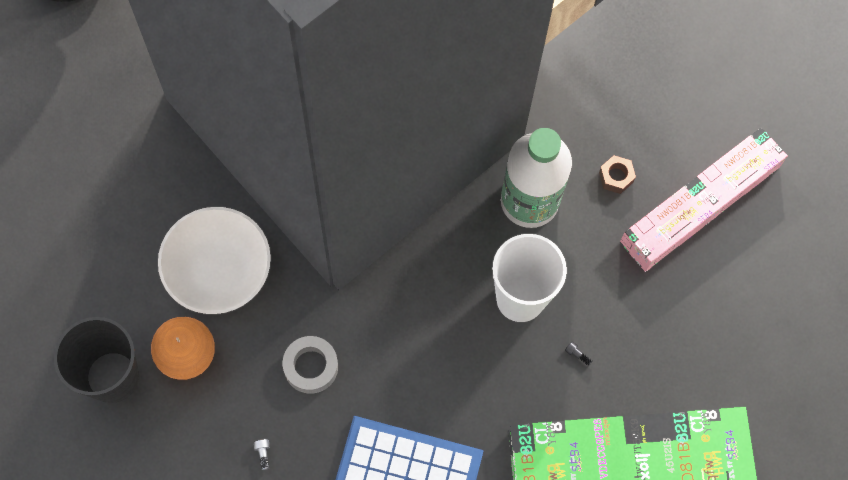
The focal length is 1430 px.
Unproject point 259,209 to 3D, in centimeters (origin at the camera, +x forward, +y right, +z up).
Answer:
(146.4, -16.8, 3.1)

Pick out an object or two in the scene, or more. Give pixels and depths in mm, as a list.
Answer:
- nut (622,166): 1474 mm

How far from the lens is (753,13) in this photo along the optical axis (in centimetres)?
154.3

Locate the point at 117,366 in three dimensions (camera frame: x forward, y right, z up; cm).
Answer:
(140.7, -30.2, -12.4)

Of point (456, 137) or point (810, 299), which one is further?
point (810, 299)

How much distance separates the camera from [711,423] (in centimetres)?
137.7

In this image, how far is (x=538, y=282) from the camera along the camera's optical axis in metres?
1.433

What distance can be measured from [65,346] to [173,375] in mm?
106

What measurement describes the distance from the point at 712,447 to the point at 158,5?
2.163 feet

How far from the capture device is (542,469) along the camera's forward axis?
136.0 centimetres

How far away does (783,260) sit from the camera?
145.7cm

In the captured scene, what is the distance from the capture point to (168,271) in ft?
4.664

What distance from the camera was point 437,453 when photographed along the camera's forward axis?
4.505 ft

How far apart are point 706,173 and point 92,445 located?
666mm

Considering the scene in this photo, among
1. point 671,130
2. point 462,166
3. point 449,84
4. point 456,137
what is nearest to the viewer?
point 449,84

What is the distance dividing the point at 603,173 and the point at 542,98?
10.9cm

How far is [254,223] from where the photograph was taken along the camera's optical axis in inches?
56.16
